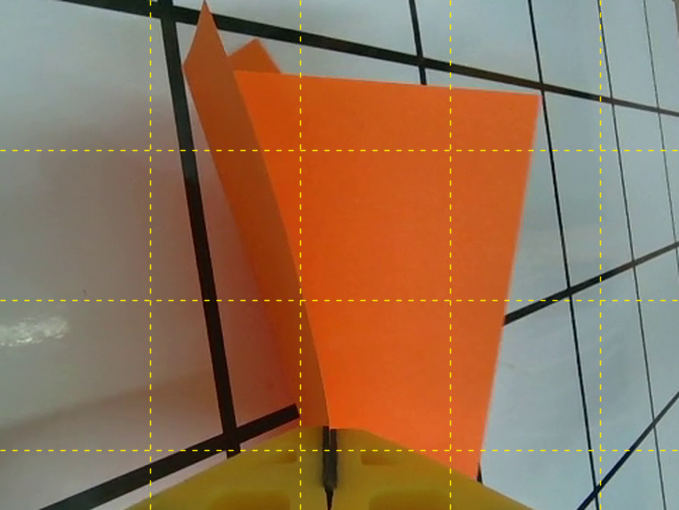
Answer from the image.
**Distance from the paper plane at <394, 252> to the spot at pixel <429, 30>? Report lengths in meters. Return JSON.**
{"result_m": 0.120}

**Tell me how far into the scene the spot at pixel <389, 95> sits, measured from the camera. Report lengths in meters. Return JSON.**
{"result_m": 0.109}

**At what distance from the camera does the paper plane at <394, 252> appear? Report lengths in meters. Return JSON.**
{"result_m": 0.118}

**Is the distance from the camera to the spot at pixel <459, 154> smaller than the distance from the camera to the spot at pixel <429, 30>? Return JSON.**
{"result": true}

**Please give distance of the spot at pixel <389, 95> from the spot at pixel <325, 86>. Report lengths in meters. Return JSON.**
{"result_m": 0.013}

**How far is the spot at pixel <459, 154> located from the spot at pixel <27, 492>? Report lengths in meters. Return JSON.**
{"result_m": 0.104}

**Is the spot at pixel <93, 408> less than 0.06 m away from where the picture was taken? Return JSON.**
{"result": false}

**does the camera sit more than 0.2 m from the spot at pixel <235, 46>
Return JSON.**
{"result": false}

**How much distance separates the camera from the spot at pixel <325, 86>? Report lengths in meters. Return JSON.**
{"result_m": 0.106}

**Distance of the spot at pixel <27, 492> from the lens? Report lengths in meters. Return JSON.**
{"result_m": 0.097}

